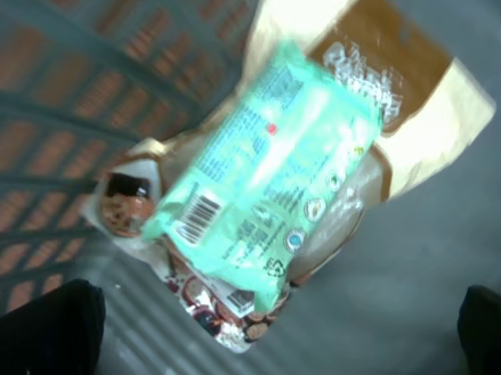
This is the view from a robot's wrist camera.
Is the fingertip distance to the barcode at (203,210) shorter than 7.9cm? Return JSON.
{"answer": false}

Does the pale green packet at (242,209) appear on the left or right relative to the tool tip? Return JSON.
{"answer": "left"}

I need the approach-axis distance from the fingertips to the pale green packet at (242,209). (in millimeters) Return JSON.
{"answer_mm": 90}

